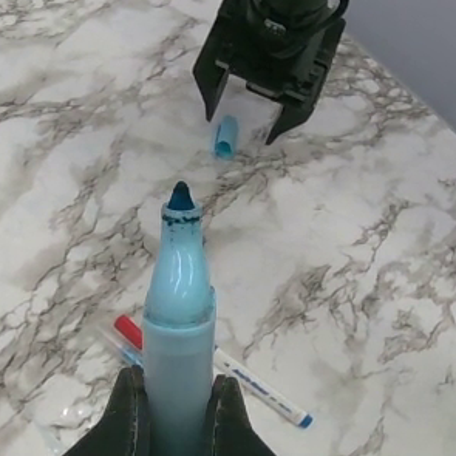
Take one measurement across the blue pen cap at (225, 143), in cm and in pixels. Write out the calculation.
True span ≈ 4.2 cm
Opposite edges: (223, 159), (230, 116)
Apparent span = √((230 - 223)² + (159 - 116)²) = 44 px
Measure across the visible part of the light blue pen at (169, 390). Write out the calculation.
True span ≈ 1.3 cm
Opposite edges: (146, 390), (210, 390)
Apparent span = 210 - 146 = 64 px
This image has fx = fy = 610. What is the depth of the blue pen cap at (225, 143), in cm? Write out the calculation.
Distance from the camera = focal length · true span / apparent span = 610 · 4.2 / 44 = 58.2 cm
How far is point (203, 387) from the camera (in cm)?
12.1
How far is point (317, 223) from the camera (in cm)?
58.3
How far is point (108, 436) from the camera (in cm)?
10.1
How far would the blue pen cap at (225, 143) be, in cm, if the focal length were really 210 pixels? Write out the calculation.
Distance from the camera = focal length · true span / apparent span = 210 · 4.2 / 44 = 20.0 cm
